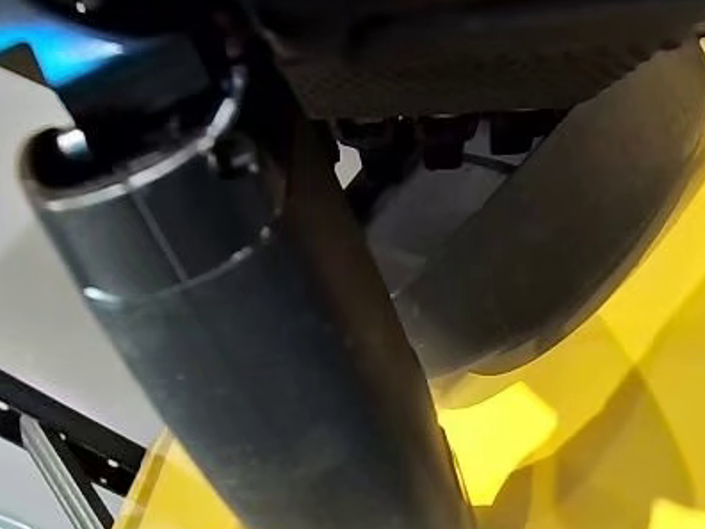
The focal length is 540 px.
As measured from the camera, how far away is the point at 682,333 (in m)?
0.11

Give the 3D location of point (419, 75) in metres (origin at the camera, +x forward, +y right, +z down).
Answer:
(0.066, 0.008, -0.023)

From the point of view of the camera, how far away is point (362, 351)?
6.0 centimetres

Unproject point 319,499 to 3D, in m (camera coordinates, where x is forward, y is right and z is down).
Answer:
(0.063, -0.004, 0.028)

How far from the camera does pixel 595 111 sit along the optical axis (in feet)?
0.40

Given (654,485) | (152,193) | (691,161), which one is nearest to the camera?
(152,193)

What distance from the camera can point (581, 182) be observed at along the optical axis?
0.396ft

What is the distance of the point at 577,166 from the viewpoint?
4.75 inches

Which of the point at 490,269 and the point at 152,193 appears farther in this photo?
the point at 490,269

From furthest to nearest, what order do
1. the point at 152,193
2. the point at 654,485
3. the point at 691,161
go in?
the point at 691,161
the point at 654,485
the point at 152,193

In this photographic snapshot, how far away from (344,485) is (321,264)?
0.091 ft

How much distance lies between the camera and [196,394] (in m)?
0.06

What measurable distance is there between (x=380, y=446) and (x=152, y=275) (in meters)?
0.03

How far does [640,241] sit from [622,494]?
0.06 m

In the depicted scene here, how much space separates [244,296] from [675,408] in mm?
93

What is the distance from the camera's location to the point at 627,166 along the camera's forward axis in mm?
122

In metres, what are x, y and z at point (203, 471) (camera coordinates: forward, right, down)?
(0.065, -0.018, 0.025)

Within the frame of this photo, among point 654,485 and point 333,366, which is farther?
point 654,485

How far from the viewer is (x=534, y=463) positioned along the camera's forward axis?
0.11m

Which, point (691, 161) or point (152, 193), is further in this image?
point (691, 161)

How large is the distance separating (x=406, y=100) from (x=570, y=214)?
0.211ft

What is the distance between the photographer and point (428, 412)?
0.228ft
